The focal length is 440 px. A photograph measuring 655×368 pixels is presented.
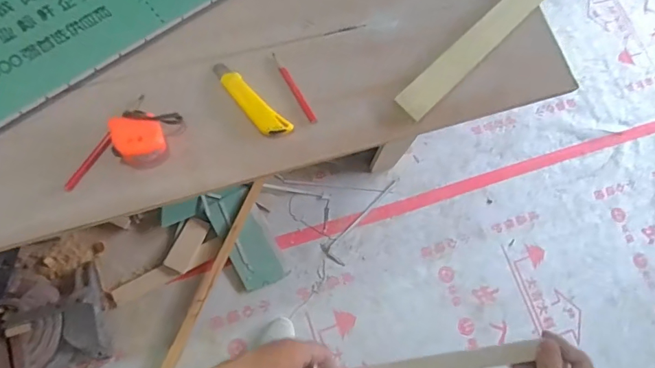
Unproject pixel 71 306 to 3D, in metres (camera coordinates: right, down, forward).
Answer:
(-0.682, 0.327, 1.174)

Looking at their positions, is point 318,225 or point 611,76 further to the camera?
point 611,76

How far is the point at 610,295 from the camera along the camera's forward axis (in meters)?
1.422

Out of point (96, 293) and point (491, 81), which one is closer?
point (491, 81)

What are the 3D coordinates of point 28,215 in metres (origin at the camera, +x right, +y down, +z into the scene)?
(-0.393, 0.041, 0.579)

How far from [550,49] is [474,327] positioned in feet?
3.031

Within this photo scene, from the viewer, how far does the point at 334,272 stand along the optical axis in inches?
53.66

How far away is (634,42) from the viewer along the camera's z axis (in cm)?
162.5

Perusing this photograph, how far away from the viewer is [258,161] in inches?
25.70

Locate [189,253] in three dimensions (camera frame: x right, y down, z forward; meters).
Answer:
(-0.407, 0.206, 1.302)

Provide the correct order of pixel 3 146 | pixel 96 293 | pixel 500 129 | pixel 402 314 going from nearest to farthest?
pixel 3 146 < pixel 96 293 < pixel 402 314 < pixel 500 129

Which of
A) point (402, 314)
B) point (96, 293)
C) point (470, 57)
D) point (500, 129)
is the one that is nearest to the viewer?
point (470, 57)

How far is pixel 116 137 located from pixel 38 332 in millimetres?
868

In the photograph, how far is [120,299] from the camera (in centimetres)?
125.2

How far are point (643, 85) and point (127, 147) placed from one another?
175.3cm

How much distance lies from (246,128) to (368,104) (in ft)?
0.625

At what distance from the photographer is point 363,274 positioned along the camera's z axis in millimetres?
1366

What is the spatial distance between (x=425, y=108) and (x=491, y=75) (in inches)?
5.09

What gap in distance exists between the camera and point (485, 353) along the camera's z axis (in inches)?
18.13

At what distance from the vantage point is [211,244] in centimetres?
131.3

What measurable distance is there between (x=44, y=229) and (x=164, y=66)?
277 mm

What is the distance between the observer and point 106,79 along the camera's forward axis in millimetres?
633

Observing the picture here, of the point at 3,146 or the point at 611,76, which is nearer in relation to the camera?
the point at 3,146
